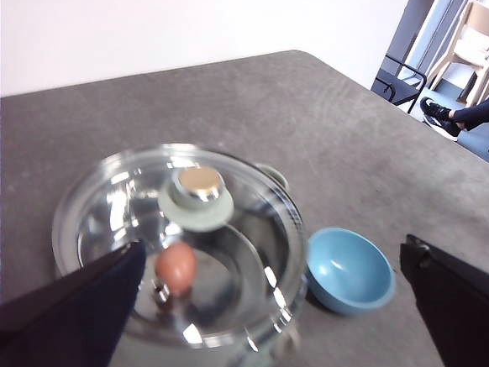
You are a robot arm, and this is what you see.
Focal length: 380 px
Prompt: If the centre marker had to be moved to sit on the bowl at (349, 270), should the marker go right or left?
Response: Right.

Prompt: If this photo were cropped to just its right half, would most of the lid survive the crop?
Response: No.

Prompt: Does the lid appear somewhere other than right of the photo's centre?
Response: Yes.

